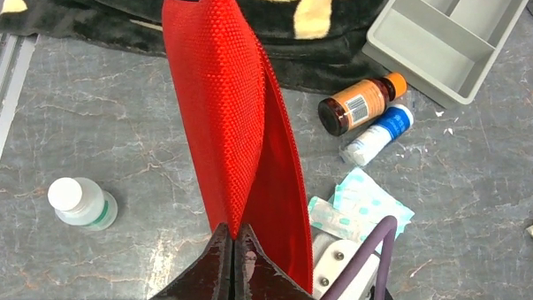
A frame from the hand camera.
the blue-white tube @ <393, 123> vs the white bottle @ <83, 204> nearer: The white bottle.
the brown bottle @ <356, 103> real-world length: 105 mm.
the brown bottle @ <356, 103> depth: 416 mm.
